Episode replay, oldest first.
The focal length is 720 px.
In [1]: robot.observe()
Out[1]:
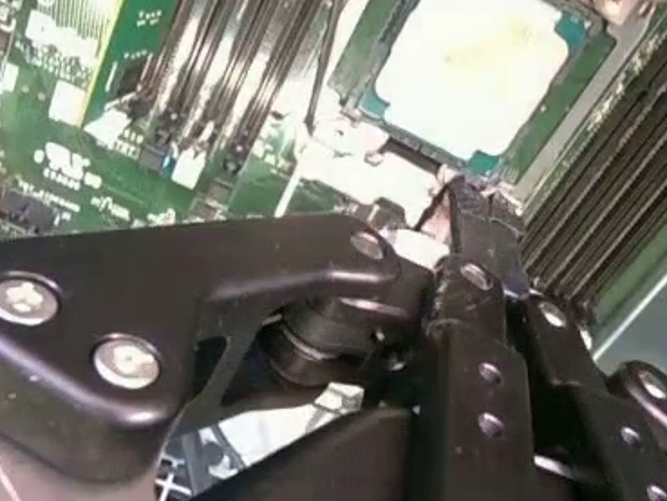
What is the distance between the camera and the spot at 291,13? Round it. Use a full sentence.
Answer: Relative to the camera, the spot at 291,13 sits at a depth of 8 in.
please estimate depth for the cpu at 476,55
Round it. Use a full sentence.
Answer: Judging by eye, the cpu at 476,55 is 8 in from the camera.
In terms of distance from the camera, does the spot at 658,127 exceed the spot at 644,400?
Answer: yes
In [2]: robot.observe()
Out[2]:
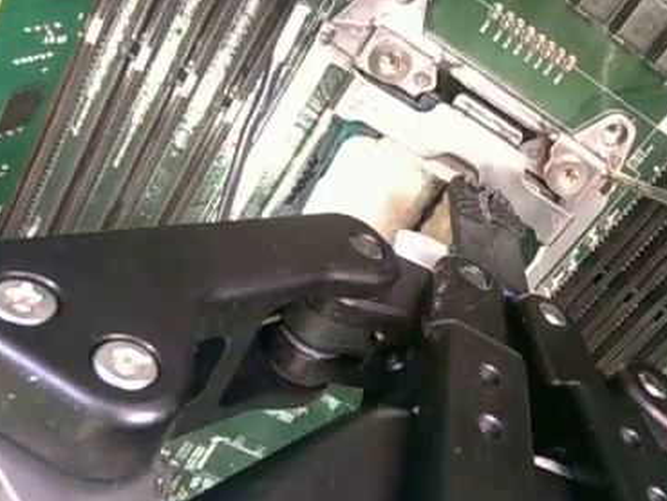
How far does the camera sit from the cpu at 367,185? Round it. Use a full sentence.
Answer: Seen from the camera, the cpu at 367,185 lies at a depth of 6 in.
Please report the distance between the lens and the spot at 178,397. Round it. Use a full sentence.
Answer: Measured from the camera, the spot at 178,397 is 3 in away.
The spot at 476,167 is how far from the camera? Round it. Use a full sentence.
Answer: The camera sees the spot at 476,167 at a depth of 6 in.
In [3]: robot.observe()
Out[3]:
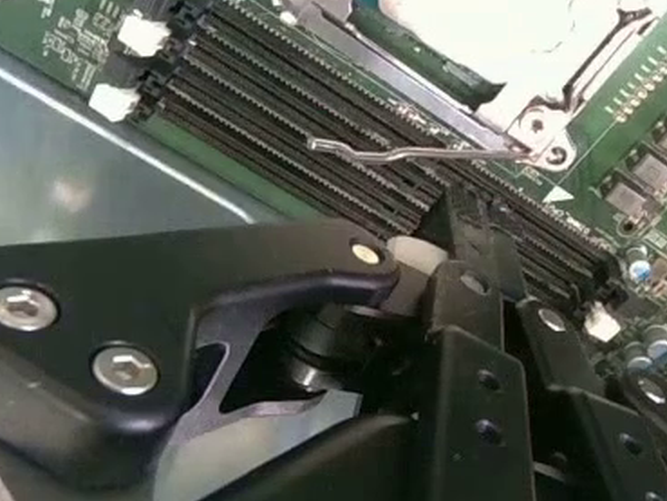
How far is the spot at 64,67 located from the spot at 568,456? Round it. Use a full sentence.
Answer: The distance separating the spot at 64,67 and the spot at 568,456 is roughly 7 in.
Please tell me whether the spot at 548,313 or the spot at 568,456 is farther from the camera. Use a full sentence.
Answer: Of the two, the spot at 548,313 and the spot at 568,456, the farther is the spot at 548,313.
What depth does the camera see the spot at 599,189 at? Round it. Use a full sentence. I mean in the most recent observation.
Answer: From the lens, the spot at 599,189 is about 8 in away.
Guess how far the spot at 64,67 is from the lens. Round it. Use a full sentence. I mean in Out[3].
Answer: The spot at 64,67 has a depth from the camera of 8 in.
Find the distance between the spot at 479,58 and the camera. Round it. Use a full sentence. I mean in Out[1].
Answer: Along the camera's viewing axis, the spot at 479,58 is 8 in out.
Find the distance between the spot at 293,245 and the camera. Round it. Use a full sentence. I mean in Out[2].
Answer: Measured from the camera, the spot at 293,245 is 4 in away.
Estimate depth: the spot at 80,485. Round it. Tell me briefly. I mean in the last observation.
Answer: The spot at 80,485 sits 3 in from the camera.
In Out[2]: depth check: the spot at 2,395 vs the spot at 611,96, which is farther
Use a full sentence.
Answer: Of the two, the spot at 2,395 and the spot at 611,96, the farther is the spot at 611,96.
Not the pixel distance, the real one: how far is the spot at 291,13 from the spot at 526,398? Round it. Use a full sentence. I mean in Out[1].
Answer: The spot at 526,398 lies at a distance from the spot at 291,13 of about 6 in.
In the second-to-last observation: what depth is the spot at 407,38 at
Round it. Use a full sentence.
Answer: In camera coordinates, the spot at 407,38 has a depth of 6 in.
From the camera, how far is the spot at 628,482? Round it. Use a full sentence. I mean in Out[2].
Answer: The z-distance from the camera to the spot at 628,482 is 3 in.
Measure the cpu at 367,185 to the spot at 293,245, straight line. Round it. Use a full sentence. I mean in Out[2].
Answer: From the cpu at 367,185 to the spot at 293,245 it is 2 in.
